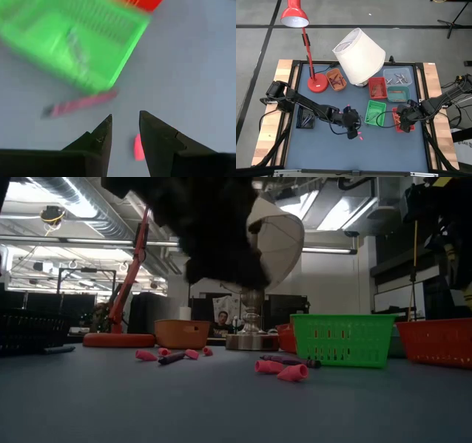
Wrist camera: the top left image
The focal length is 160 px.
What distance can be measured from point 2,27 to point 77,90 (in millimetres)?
104

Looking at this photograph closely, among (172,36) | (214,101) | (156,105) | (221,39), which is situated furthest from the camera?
(221,39)

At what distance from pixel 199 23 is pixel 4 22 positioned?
1.091 feet

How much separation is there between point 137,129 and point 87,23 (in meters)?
0.164

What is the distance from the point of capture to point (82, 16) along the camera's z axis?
0.736 feet

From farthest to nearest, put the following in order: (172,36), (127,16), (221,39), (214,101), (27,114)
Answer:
(221,39)
(172,36)
(214,101)
(127,16)
(27,114)

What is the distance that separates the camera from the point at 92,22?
22.6 centimetres

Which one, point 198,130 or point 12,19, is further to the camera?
point 198,130

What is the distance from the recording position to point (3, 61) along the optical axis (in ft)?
0.624

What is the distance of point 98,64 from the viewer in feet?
0.729

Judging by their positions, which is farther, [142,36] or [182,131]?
[142,36]

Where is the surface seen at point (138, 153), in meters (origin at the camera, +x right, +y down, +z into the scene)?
(0.023, 0.072, 0.178)

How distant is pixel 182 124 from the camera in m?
0.218

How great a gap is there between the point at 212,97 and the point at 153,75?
0.099m

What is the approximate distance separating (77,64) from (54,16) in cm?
9.0

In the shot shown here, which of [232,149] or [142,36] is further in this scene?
[142,36]

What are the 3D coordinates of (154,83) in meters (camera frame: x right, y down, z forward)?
(0.053, -0.007, 0.236)

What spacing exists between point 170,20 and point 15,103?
29.3 centimetres

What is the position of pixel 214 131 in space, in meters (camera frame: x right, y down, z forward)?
(0.133, 0.059, 0.227)

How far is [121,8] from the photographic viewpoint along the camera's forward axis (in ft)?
0.651

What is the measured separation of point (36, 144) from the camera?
0.162 meters

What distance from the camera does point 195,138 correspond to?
0.703 feet

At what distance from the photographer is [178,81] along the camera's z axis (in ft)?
0.814
